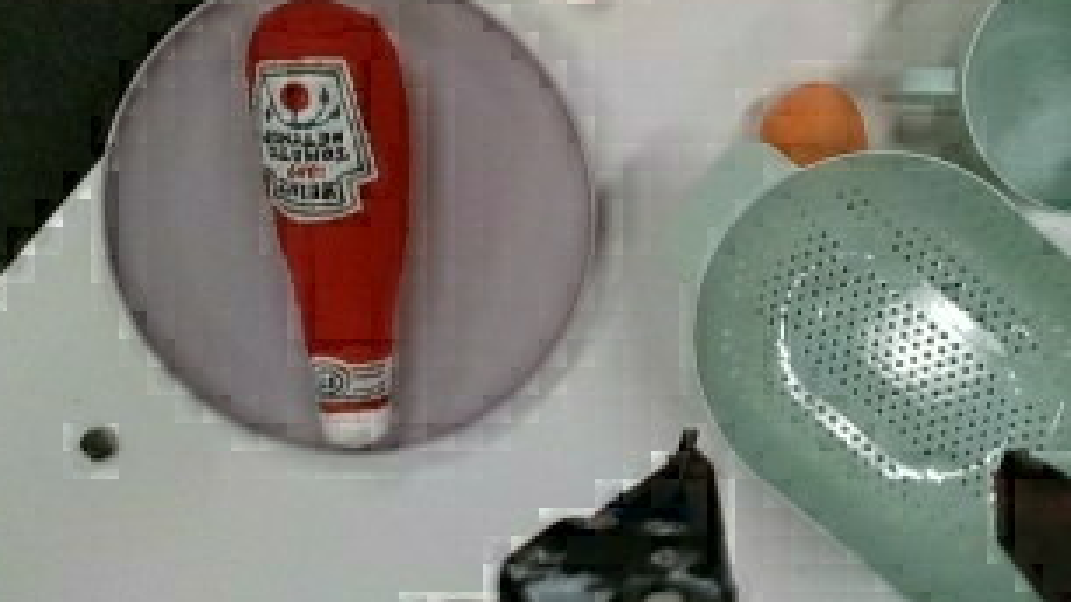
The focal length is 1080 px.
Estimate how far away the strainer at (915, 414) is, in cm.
52.4
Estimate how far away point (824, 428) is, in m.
0.547
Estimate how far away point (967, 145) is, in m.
0.548
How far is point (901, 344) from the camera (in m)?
0.547
